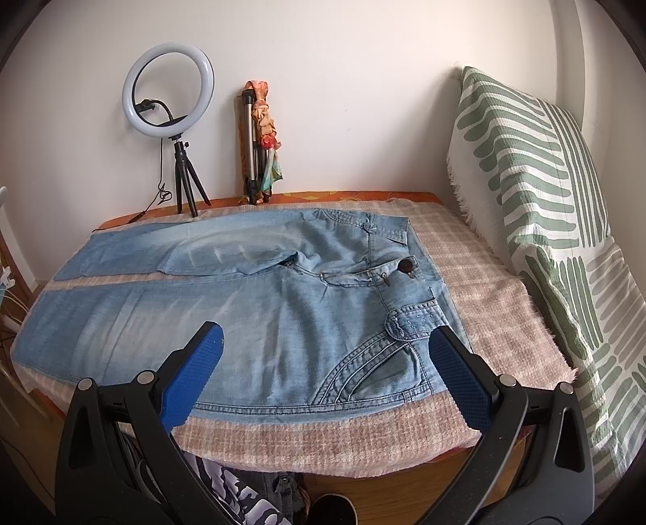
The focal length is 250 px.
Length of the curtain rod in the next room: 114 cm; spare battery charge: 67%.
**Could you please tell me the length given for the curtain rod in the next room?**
114 cm

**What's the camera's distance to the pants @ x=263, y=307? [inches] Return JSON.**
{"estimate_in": 14.3}

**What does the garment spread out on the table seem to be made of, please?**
Denim

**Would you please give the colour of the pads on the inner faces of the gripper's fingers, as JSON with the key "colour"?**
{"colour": "blue"}

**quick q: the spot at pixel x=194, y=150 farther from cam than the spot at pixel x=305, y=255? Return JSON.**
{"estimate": true}

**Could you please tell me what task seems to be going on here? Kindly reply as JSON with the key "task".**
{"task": "folding or laying out a garment on a table"}

